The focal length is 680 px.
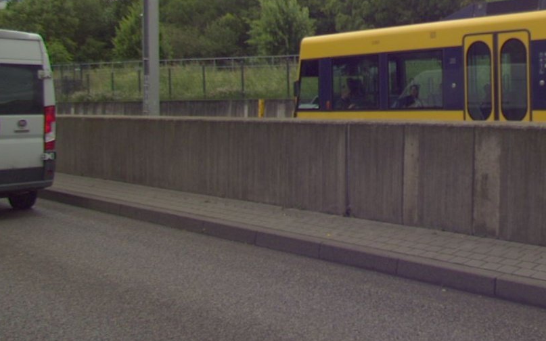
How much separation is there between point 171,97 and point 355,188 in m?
22.5

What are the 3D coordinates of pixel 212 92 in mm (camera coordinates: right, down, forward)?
(-2321, -2996, 27240)

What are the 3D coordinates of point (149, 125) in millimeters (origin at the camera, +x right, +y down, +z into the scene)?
(-1832, -691, 10831)

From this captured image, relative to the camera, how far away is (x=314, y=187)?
799cm

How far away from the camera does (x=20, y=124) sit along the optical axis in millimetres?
8349

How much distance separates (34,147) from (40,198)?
1.88 feet

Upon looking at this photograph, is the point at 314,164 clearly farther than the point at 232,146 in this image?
No

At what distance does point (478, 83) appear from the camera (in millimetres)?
14668

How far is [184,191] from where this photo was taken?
10233 mm

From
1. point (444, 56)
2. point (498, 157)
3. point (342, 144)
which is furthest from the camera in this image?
point (444, 56)

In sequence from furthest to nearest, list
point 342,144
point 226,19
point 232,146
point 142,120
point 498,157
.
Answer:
1. point 226,19
2. point 142,120
3. point 232,146
4. point 342,144
5. point 498,157

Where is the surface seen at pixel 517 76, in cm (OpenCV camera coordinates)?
(437, -161, 1153)

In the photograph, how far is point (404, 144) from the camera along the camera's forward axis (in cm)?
686

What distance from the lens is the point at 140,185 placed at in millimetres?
11260

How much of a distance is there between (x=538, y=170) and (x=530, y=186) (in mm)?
154

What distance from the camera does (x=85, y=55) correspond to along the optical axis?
28.8 feet

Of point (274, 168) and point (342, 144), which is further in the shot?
point (274, 168)

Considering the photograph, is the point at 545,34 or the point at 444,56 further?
the point at 444,56

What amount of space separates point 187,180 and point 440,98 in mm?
5696

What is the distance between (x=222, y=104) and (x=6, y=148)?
16971mm

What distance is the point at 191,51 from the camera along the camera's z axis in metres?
65.8

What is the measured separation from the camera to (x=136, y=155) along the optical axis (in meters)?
11.3

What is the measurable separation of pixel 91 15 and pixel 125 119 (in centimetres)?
7668
